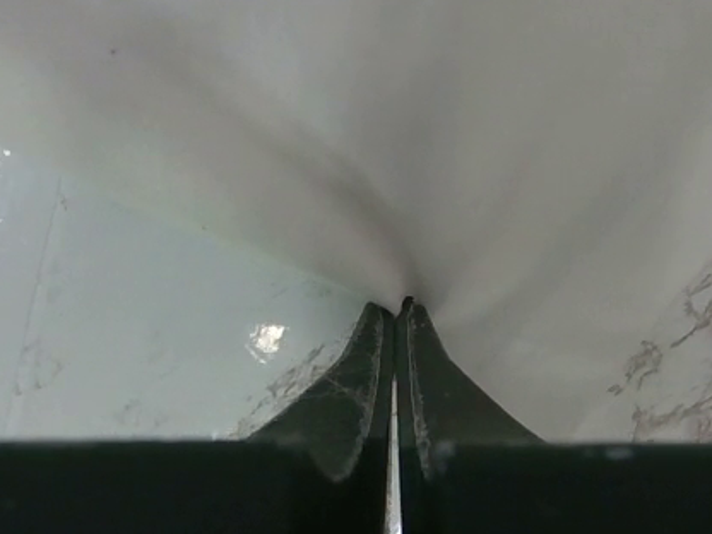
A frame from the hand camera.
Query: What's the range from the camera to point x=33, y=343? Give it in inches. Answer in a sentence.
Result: Looking through the camera, point x=33, y=343 is about 6 in away.
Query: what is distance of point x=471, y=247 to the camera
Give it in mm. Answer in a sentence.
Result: The estimated depth of point x=471, y=247 from the camera is 148 mm.
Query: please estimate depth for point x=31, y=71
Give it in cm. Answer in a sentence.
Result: The distance between the lens and point x=31, y=71 is 12 cm.
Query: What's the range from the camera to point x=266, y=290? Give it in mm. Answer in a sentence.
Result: Seen from the camera, point x=266, y=290 lies at a depth of 148 mm.
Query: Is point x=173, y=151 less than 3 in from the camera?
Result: no
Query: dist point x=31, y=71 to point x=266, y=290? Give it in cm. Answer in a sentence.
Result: The Euclidean distance from point x=31, y=71 to point x=266, y=290 measures 6 cm.
